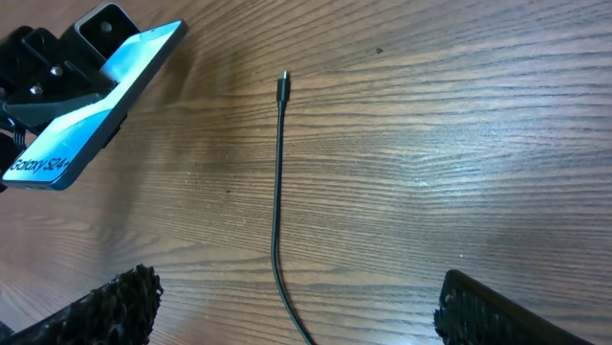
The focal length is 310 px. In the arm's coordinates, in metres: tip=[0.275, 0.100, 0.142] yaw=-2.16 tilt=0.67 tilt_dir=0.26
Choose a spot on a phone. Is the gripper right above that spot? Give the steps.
Phone: at (52, 162)
Spot straight below the gripper: (410, 218)
Offset right in the picture ≈ -0.180 m
Offset up in the picture ≈ 0.039 m
Picture right, in the arm's axes = (cos(yaw), sin(yaw)) = (cos(-2.16), sin(-2.16)) = (-0.556, -0.831)
Picture up, in the arm's axes = (-sin(yaw), cos(yaw)) = (0.831, -0.556)
Move = offset right · picture right + offset up · picture up = -0.180 · (-0.556, -0.831) + 0.039 · (0.831, -0.556) = (0.132, 0.128) m
New position = tip + move = (0.275, 0.100) + (0.132, 0.128) = (0.407, 0.228) m
Length of the move = √(0.132² + 0.128²) = 0.184 m
Lined up (within 0.02 m)? 0.184 ≥ 0.02, so no
